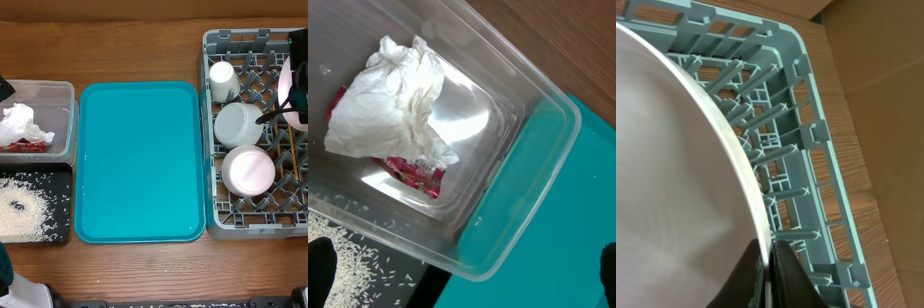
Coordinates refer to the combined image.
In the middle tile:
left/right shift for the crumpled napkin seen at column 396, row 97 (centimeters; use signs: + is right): -6.9
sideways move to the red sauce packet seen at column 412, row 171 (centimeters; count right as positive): -5.6
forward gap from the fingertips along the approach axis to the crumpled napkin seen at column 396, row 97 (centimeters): 18.5
